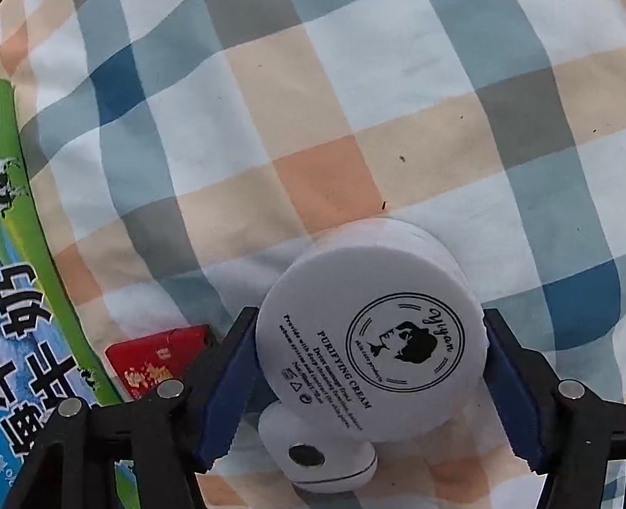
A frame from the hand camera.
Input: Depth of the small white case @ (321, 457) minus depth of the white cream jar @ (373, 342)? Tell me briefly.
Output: Something like 4.9 centimeters.
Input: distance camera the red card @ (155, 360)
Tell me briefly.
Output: 17.0 centimeters from the camera.
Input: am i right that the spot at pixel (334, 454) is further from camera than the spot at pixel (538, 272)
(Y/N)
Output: Y.
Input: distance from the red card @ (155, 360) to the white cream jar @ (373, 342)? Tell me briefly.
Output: Roughly 12.2 centimeters in a straight line.
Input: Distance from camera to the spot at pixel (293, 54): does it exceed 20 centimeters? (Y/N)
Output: N.
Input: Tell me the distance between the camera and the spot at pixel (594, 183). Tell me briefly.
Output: Roughly 10.7 centimeters.
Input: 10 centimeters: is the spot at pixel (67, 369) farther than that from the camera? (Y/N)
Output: Y.
